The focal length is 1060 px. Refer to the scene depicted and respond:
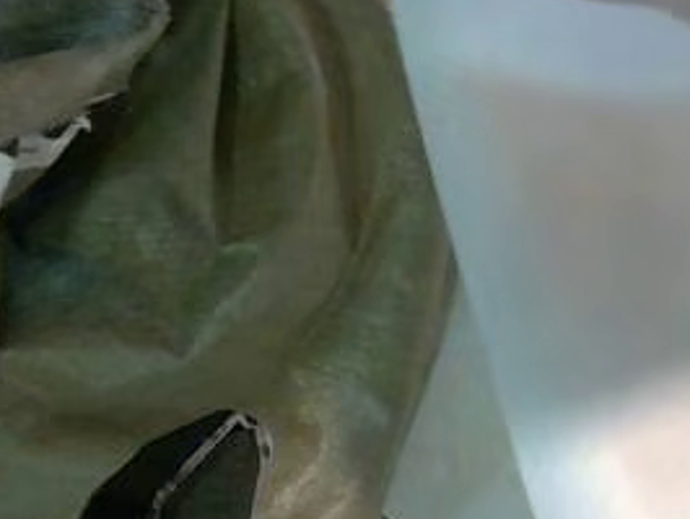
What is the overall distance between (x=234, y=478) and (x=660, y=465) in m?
0.17

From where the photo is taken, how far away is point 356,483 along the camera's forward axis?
451 mm

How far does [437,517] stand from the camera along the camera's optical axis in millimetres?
636

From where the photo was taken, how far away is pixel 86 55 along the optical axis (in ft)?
0.92

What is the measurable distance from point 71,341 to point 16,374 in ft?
0.08

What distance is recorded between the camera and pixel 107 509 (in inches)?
3.49

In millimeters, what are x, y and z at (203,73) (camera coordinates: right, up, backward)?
(-41, 55, -332)

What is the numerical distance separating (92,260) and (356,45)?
12.2 centimetres

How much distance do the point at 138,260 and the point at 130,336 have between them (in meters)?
0.03

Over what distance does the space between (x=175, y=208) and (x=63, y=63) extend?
9.8 cm

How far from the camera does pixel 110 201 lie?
0.34 metres

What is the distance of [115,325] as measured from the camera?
1.186 feet

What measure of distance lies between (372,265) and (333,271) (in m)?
0.02

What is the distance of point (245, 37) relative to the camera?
0.37 meters

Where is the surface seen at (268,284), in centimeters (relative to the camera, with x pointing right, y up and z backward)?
(-2.7, -0.9, -39.7)

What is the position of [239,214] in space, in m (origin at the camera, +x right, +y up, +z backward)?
(-0.037, 0.016, -0.397)

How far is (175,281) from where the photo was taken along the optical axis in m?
0.38

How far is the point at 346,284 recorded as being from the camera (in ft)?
1.36
